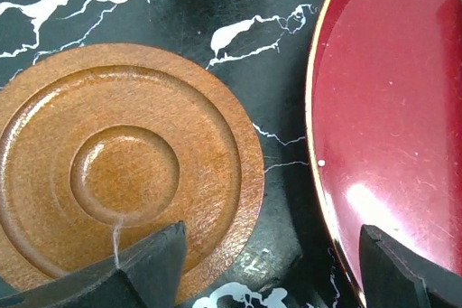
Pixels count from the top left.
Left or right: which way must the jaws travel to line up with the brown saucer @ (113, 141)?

left

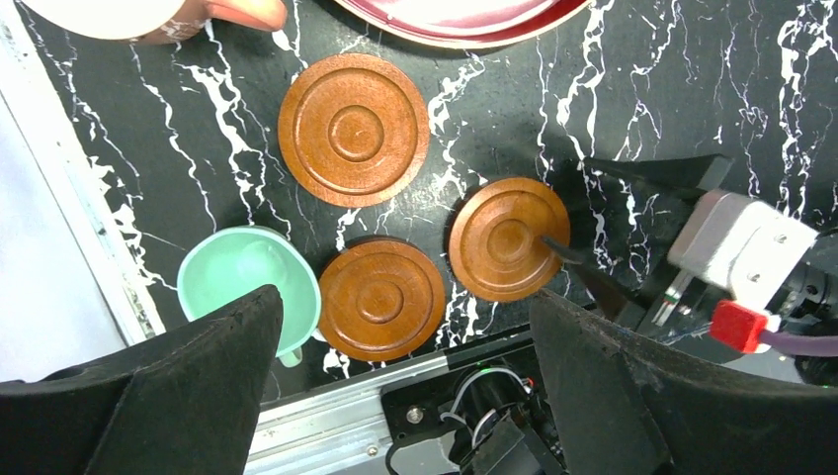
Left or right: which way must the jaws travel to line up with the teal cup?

left

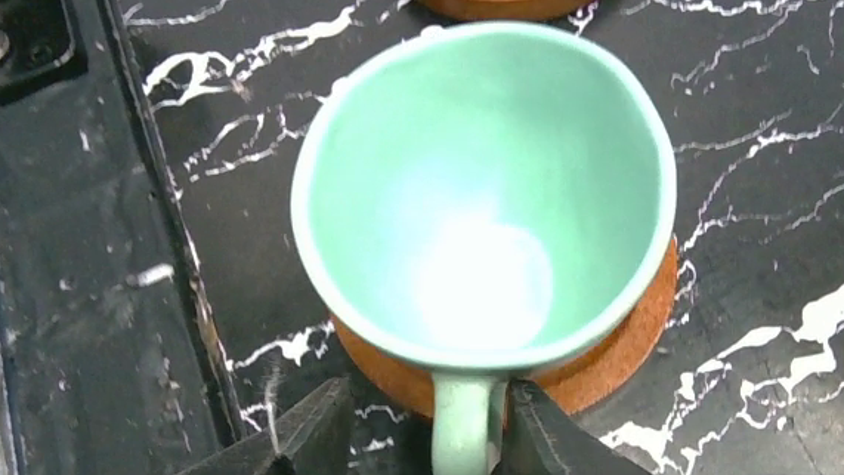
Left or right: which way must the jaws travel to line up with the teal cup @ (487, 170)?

right

